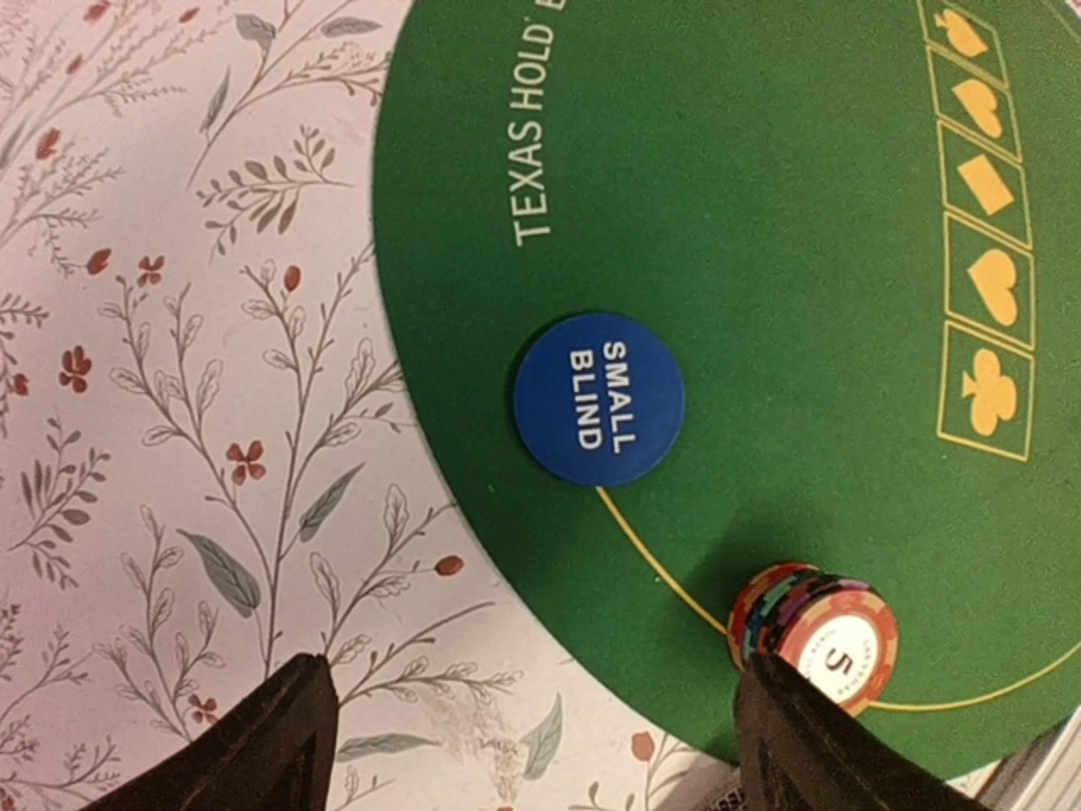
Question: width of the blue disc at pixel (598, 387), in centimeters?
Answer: 4.8 centimeters

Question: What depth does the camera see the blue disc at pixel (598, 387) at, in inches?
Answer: 6.3 inches

